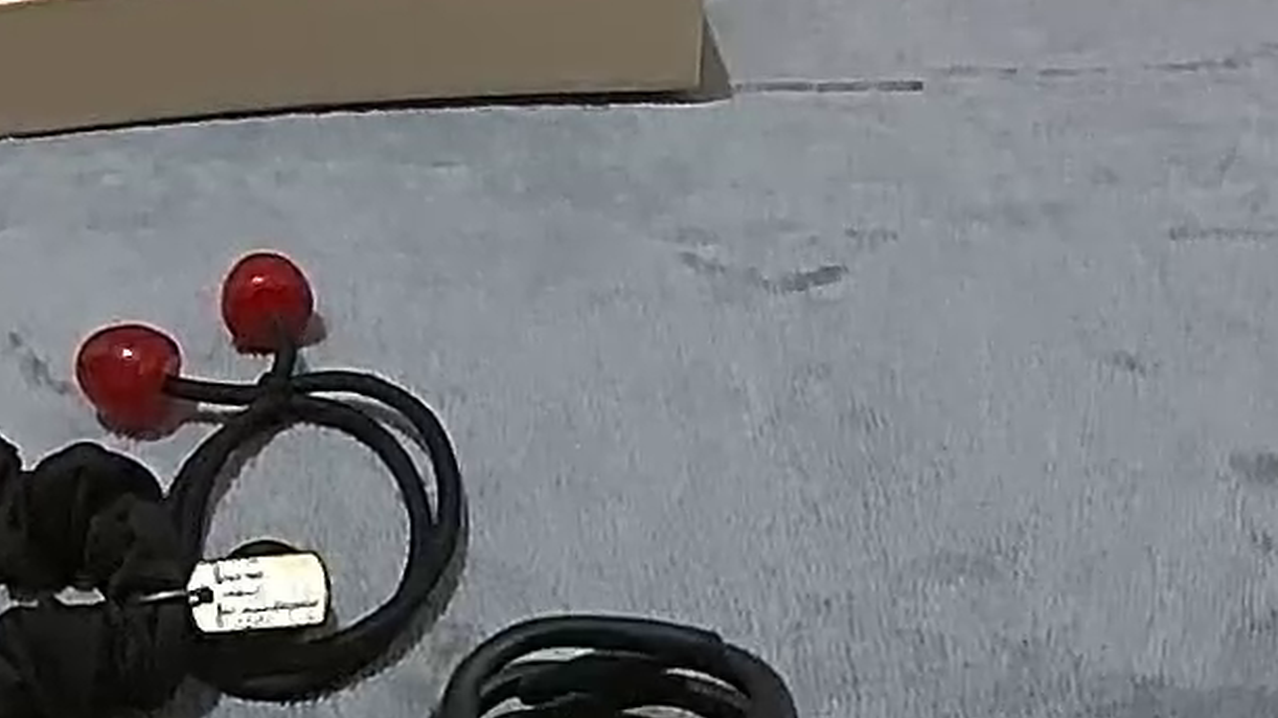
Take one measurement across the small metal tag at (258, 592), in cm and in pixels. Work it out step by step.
Real size ≈ 1.7 cm
Endpoints: (188, 597), (326, 588)
Size in the image = √((326 − 188)² + (597 − 588)²) = 138 px
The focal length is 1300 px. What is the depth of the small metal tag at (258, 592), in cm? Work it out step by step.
Depth = focal length × real size ÷ size in the image = 1300 × 1.7 ÷ 138 = 16.0 cm
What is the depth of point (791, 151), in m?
0.260
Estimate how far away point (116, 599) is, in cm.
14.3
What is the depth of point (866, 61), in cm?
30.1
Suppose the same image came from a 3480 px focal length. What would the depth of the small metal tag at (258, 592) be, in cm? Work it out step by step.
Depth = focal length × real size ÷ size in the image = 3480 × 1.7 ÷ 138 = 42.9 cm
